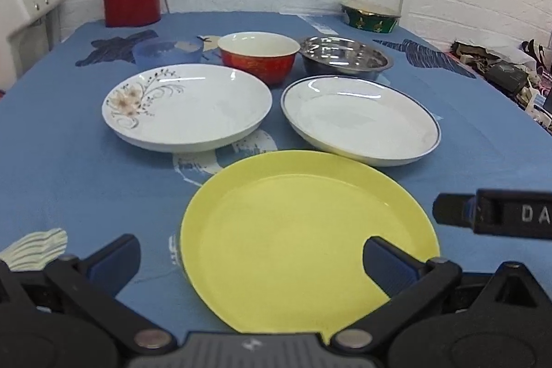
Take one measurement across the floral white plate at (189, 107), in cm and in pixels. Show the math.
True size ≈ 17.6 cm
Edges: (101, 108), (270, 108)
Size in the image = 270 - 101 = 169 px
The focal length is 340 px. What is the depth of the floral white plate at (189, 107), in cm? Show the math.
Depth = focal length · true size / size in the image = 340 · 17.6 / 169 = 35.4 cm
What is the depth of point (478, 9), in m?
0.912
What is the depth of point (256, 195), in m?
0.275
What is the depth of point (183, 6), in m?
0.812
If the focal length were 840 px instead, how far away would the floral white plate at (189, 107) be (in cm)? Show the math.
Depth = focal length · true size / size in the image = 840 · 17.6 / 169 = 87.5 cm
